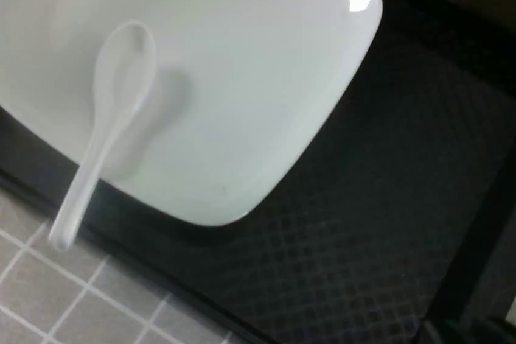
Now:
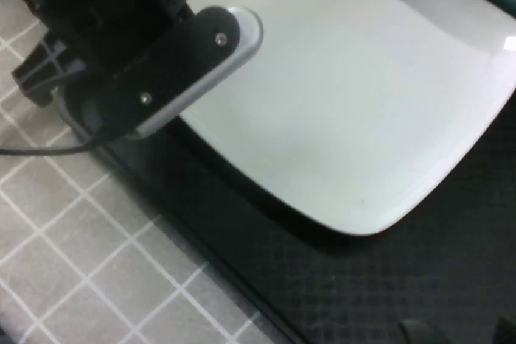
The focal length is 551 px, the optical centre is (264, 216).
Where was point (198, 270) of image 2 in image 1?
[102, 264]
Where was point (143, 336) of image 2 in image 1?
[58, 342]
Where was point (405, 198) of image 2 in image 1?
[290, 151]
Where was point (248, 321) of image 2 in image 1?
[162, 303]
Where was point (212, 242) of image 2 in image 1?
[110, 232]
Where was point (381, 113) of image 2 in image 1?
[256, 68]
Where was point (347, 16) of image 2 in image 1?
out of view
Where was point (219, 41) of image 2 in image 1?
moved
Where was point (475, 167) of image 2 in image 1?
[355, 106]
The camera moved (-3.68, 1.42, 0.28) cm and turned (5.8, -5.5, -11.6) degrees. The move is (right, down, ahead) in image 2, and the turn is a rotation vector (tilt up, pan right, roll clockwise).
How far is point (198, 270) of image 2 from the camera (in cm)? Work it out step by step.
Same point in image 1: (102, 264)
Lens distortion: small
With the camera's turn undone = (102, 264) rotated by (-5.8, 5.5, 11.6) degrees = (145, 291)
Parallax in x = 145 - 198 = -53 px
Pixels from centre = 145 - 264 = -119 px
Depth = (focal length × move right - pixels from centre × move ahead) / parallax = (551 × (-3.68) - (-119) × 0.28) / (-53) = (-2027.68 - (-33.32)) / (-53) = -1994.36 / (-53) = 37.6 cm
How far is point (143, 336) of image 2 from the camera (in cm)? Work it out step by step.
Same point in image 1: (58, 342)
Lens distortion: small
With the camera's turn undone = (58, 342) rotated by (-5.8, 5.5, 11.6) degrees = (86, 358)
Parallax in x = 86 - 143 = -57 px
Pixels from centre = 86 - 264 = -178 px
Depth = (focal length × move right - pixels from centre × move ahead) / parallax = (551 × (-3.68) - (-178) × 0.28) / (-57) = (-2027.68 - (-49.84)) / (-57) = -1977.84 / (-57) = 34.7 cm
